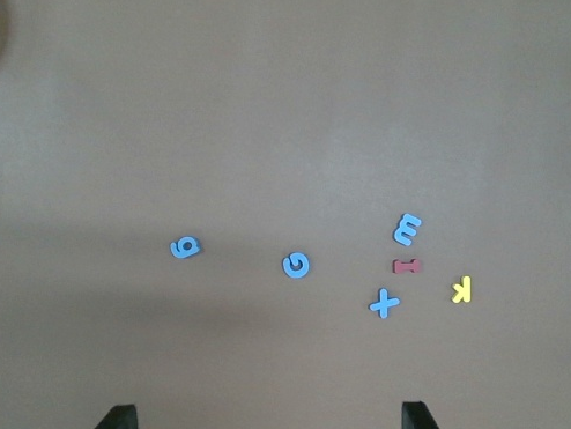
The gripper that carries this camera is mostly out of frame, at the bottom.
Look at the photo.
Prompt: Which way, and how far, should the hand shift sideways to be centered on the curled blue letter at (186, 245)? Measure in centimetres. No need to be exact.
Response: left 13 centimetres

